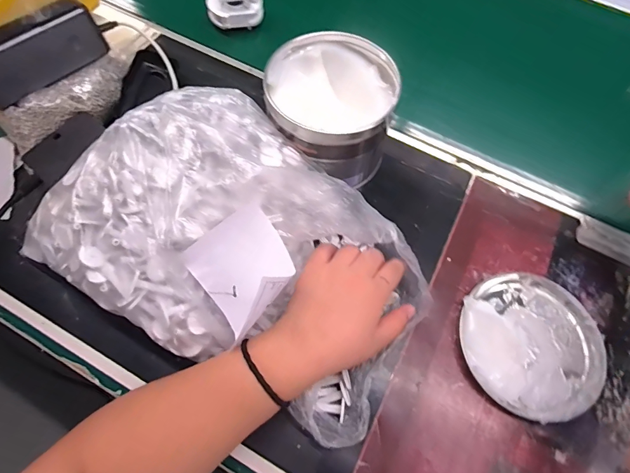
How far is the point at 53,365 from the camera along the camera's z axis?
1379 millimetres

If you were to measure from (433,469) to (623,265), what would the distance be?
11.48 inches

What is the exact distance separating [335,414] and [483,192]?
0.285 m

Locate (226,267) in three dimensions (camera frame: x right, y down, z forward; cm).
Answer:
(-7.1, 2.5, 30.7)

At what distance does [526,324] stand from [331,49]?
1.091ft

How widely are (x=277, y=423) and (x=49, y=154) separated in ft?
1.128

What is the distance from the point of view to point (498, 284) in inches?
15.02

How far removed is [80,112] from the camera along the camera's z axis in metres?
0.399

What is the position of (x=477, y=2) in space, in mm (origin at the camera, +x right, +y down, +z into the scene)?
(284, -407, 666)

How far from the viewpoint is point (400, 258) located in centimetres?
34.4

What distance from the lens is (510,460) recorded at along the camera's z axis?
31.8cm

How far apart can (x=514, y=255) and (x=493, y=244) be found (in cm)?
2.3

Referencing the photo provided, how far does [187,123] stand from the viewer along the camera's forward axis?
1.003 feet

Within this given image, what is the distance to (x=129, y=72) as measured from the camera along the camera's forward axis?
0.445 metres

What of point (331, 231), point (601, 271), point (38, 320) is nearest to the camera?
point (331, 231)

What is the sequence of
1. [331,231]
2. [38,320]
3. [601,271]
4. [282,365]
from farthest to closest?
[601,271]
[38,320]
[331,231]
[282,365]

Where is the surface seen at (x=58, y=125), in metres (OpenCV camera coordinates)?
(-0.264, -0.114, 0.393)

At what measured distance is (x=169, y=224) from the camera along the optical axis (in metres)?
0.288

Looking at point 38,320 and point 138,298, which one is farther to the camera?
point 38,320

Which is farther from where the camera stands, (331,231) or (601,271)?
(601,271)

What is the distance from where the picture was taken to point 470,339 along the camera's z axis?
0.346 m

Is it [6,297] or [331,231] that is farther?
[6,297]
